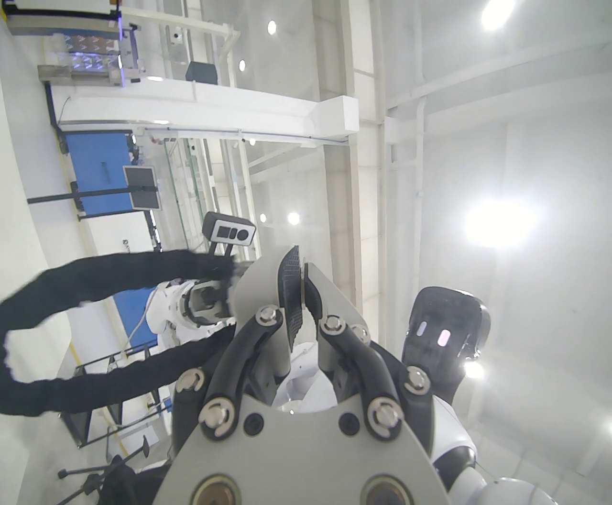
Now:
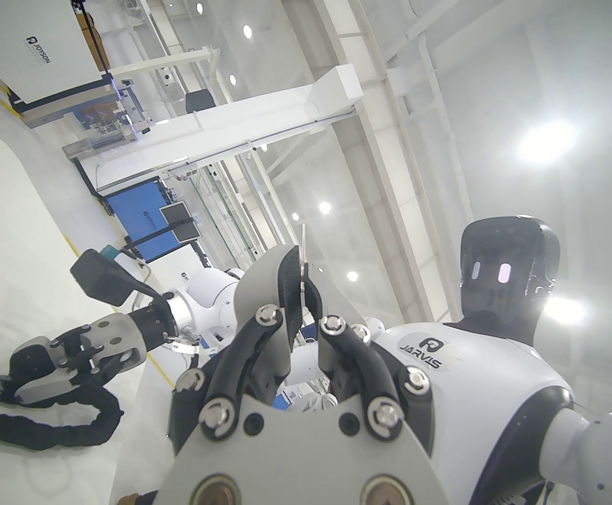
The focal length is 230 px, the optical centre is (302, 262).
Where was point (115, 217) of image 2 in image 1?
[68, 157]
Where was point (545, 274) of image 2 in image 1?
[475, 346]
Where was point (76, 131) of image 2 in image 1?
[59, 54]
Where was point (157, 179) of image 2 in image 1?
[129, 132]
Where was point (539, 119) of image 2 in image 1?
[495, 203]
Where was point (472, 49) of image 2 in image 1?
[460, 127]
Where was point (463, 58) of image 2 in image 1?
[450, 131]
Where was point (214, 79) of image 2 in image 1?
[224, 58]
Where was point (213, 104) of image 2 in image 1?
[215, 82]
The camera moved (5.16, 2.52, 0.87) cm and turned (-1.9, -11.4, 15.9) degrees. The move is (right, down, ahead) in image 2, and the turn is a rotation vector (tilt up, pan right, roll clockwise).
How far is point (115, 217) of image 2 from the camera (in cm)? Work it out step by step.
In image 1: (68, 157)
Lens distortion: too large to triangulate
Depth by eye ≈ 378.7 cm
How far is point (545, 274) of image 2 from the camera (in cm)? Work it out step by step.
In image 1: (475, 346)
Lens distortion: too large to triangulate
Depth by eye ≈ 38.6 cm
